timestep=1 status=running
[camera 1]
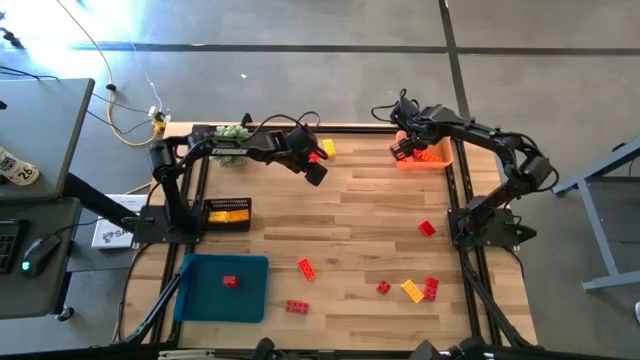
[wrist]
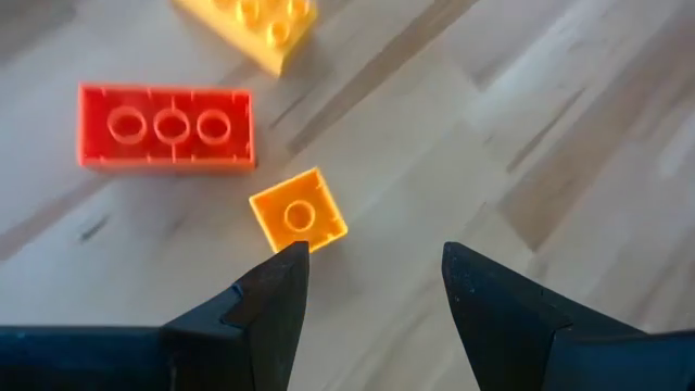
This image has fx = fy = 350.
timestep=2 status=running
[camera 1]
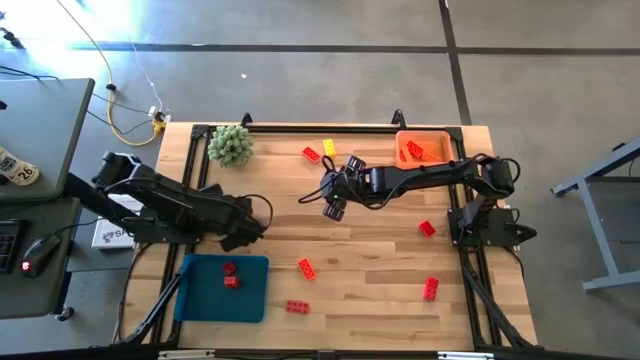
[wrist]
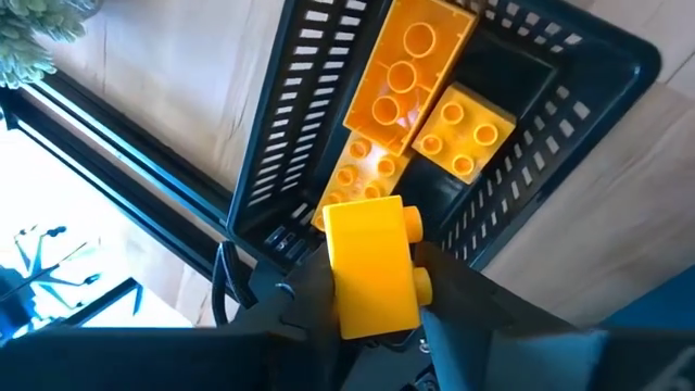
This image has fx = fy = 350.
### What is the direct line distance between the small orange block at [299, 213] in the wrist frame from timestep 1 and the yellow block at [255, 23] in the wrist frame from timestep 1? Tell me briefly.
Around 3.5 inches, point to point.

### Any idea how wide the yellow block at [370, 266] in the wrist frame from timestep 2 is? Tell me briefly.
Somewhere near 0.8 inches.

